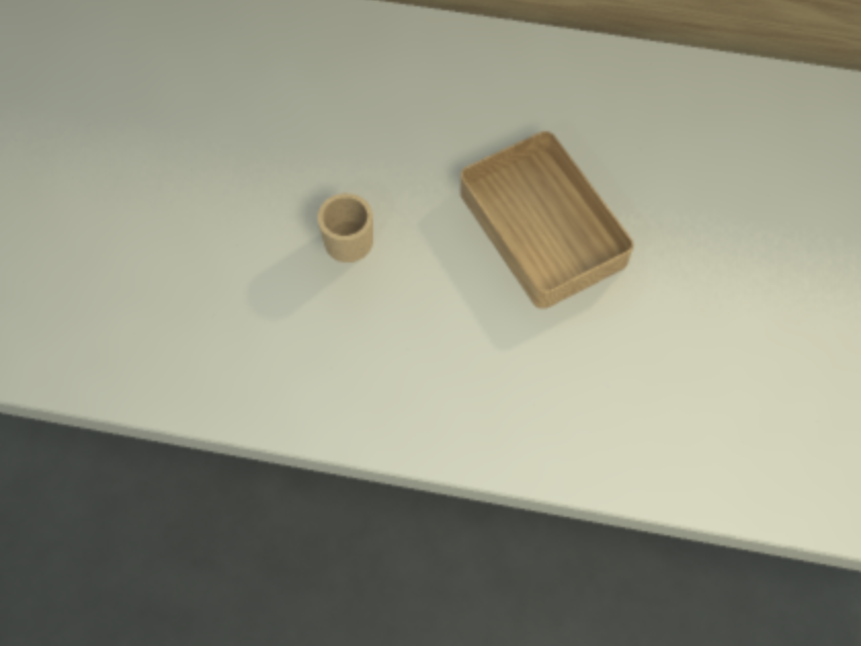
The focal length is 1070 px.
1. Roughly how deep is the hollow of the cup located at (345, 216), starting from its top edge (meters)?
around 0.04 m
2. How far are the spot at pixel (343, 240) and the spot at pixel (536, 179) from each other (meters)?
around 0.21 m
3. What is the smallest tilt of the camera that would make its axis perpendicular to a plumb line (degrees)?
around 64 deg
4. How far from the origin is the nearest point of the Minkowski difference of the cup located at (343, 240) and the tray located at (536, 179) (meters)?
around 0.10 m
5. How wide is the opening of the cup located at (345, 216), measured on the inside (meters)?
around 0.04 m
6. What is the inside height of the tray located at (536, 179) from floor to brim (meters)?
around 0.03 m
